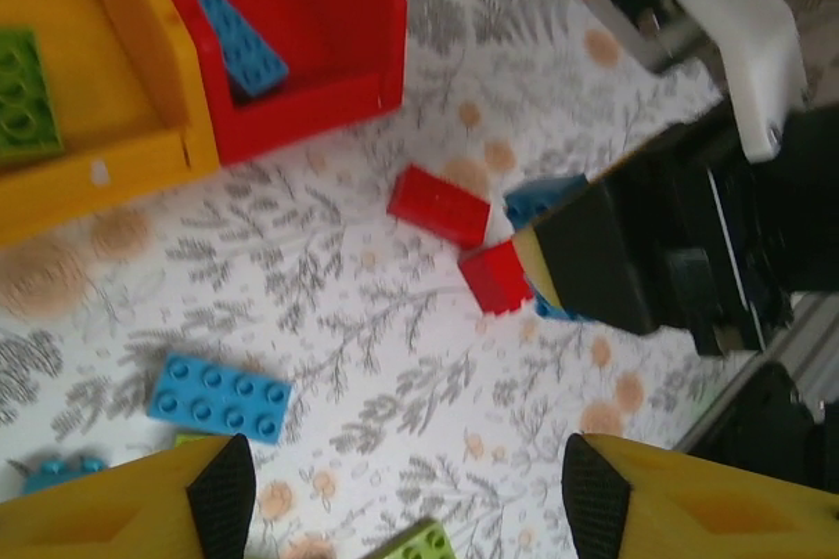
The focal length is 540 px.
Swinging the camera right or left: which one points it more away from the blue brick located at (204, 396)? right
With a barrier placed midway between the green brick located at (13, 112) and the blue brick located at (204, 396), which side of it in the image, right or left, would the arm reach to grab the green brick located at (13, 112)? left
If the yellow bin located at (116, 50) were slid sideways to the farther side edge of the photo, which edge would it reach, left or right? right
